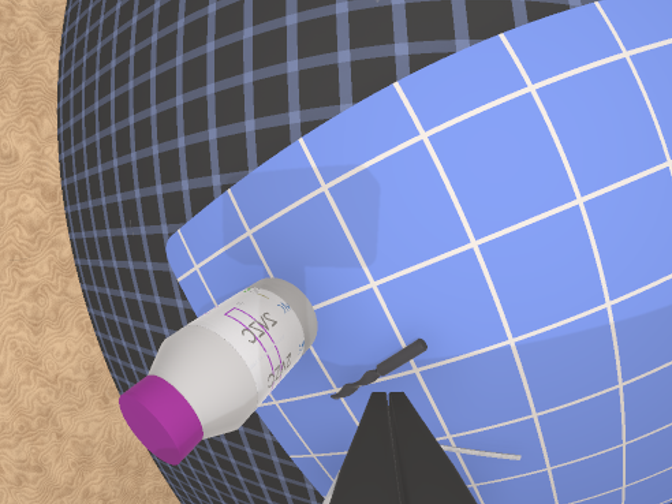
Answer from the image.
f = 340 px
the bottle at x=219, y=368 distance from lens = 105 mm
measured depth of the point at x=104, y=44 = 183 mm
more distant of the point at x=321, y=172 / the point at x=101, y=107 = the point at x=101, y=107
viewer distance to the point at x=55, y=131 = 348 mm
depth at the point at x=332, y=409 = 179 mm
